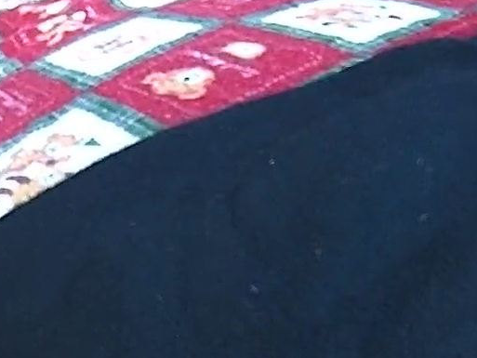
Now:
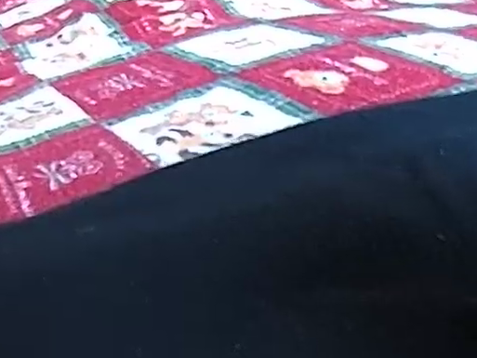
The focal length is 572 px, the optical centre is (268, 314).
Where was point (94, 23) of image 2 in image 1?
out of view
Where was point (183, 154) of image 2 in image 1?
[9, 210]
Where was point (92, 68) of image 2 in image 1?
out of view
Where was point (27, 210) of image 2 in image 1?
out of view
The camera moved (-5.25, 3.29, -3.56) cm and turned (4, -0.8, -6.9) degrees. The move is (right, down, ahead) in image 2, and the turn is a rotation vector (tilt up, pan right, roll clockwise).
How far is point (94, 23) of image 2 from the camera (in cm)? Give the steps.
Same point in image 1: out of view, so can't triangulate
Depth by eye ~ 43.1 cm
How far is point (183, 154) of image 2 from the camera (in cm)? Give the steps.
Same point in image 1: (9, 210)
Lens distortion: too large to triangulate
Depth by eye ~ 24.1 cm
